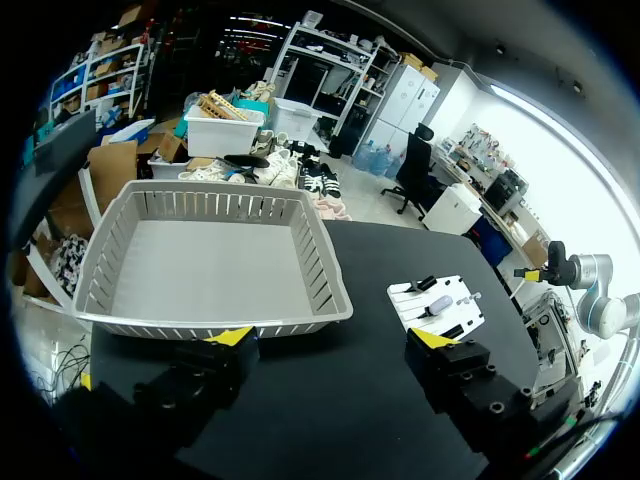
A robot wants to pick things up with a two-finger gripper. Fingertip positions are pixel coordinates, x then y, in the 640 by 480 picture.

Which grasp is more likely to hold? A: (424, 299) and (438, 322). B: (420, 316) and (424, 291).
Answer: A

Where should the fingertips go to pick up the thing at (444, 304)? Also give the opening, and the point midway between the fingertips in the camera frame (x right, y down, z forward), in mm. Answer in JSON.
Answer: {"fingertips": [[429, 299], [440, 318]], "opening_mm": 45, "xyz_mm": [191, 108, 361]}

